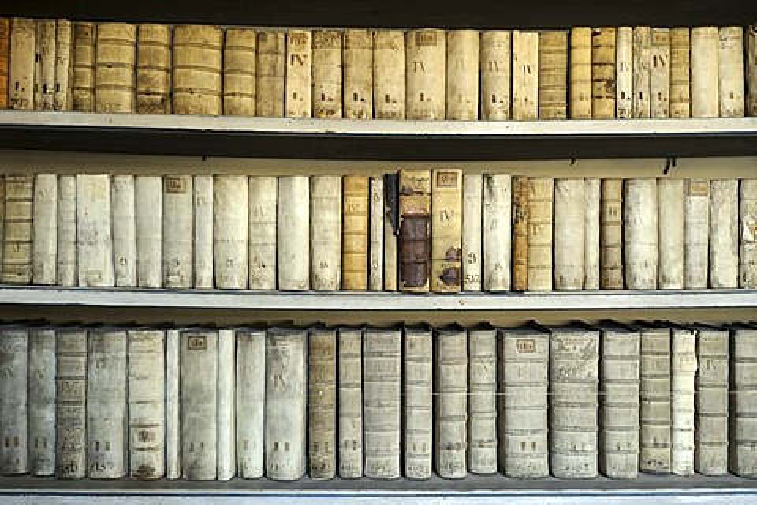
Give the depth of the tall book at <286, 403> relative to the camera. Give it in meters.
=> The depth is 1.43 m.
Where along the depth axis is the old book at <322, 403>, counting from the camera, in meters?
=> About 1.43 m from the camera.
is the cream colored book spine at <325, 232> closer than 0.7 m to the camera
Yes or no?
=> No.
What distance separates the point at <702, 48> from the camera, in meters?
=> That's 1.43 m.
